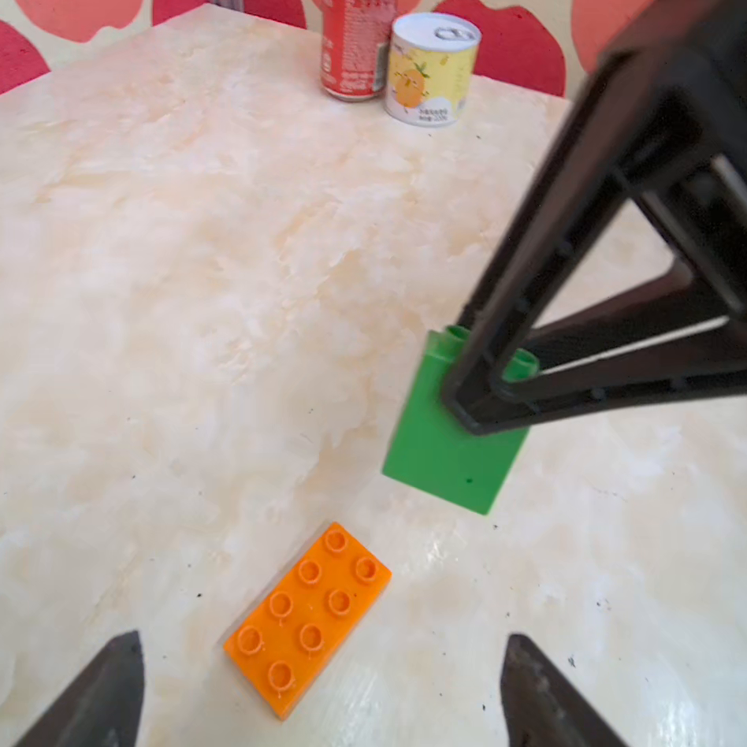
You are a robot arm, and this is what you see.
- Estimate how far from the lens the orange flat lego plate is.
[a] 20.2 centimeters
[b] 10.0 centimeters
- [a]
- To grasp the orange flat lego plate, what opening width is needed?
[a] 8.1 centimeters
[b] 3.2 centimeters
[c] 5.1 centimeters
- [b]
